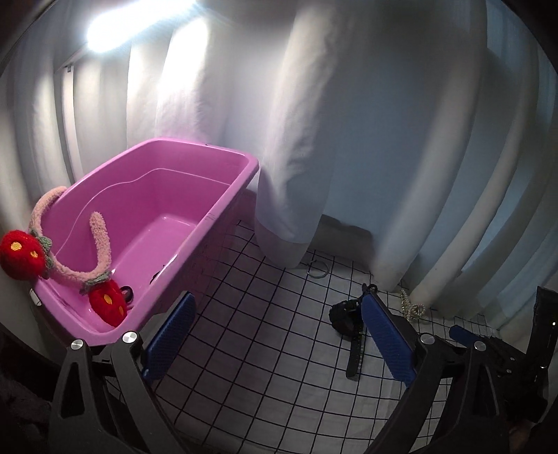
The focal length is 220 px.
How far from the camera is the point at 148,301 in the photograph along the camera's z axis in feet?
0.435

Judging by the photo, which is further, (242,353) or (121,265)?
(121,265)

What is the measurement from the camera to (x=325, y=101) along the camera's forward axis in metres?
0.232

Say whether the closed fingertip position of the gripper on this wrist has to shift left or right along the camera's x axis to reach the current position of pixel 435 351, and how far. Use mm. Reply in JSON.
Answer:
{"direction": "right", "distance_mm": 58}

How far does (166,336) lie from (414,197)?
0.368 m

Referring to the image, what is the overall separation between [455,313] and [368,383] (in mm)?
307

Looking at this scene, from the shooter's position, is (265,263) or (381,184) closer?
(381,184)

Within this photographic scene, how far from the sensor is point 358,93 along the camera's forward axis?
0.284 m

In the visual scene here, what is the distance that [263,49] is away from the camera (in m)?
0.271

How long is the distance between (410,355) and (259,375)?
0.895ft

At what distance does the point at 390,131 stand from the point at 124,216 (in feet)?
1.690

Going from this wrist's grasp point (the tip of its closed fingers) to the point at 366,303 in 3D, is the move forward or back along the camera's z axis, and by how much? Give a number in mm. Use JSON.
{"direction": "back", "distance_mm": 22}

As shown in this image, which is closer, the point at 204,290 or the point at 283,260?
the point at 204,290

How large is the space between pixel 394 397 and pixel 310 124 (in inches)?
17.92

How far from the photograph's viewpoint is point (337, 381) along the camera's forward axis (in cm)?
27.2

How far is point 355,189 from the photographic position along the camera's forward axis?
1.276 ft

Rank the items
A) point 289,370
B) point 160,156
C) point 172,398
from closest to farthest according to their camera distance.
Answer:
point 172,398 → point 289,370 → point 160,156

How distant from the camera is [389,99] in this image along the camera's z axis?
27.1 centimetres

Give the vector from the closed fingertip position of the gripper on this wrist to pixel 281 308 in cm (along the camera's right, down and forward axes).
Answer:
(0.4, 9.5, 23.0)

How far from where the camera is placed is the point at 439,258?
13.49 inches

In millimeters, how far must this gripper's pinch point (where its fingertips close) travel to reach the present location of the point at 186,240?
106

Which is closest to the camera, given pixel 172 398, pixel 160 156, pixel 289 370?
pixel 172 398

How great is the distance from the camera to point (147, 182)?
379 mm

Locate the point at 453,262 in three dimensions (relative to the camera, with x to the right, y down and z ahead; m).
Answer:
(0.317, 0.052, 0.293)

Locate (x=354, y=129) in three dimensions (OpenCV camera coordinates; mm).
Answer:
(130, -182, 325)

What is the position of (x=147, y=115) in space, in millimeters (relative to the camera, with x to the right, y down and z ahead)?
(-308, -275, 374)

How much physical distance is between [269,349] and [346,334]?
0.132m
